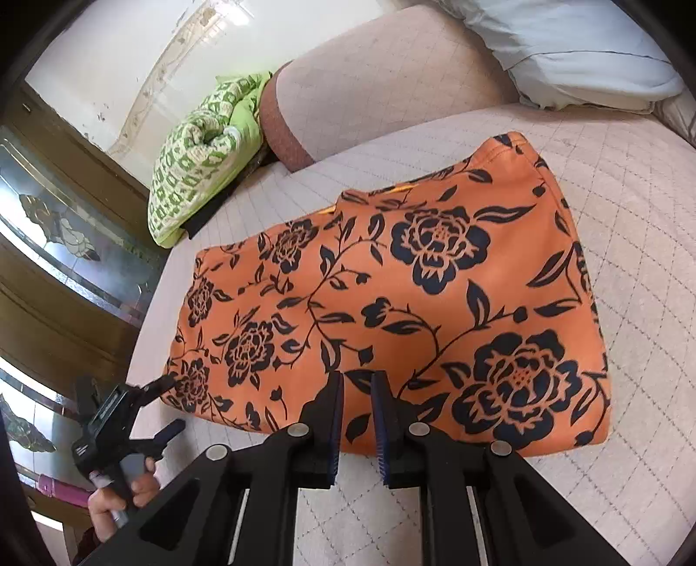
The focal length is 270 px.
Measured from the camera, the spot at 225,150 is 40.9 cm away.
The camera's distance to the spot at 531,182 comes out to 15.6 cm.
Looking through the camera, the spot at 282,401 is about 21.3 cm away.
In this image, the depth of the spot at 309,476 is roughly 6.6 cm.
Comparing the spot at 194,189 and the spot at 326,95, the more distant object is the spot at 194,189.
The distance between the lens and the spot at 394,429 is 7.8 cm.
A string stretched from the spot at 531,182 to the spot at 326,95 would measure 41.5 cm.
